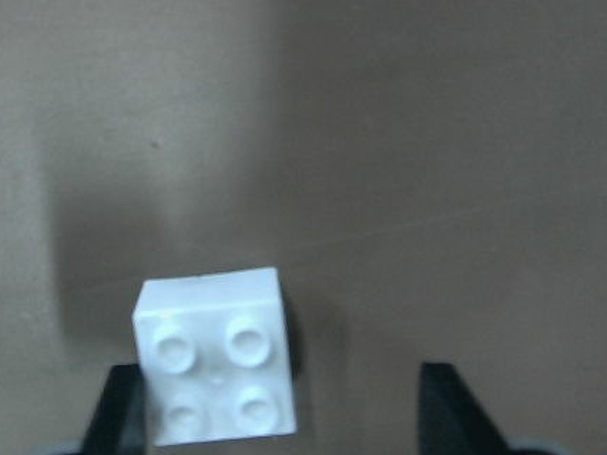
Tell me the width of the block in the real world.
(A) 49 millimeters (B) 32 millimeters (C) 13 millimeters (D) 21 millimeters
(B)
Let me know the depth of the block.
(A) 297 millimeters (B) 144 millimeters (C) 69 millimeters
(B)
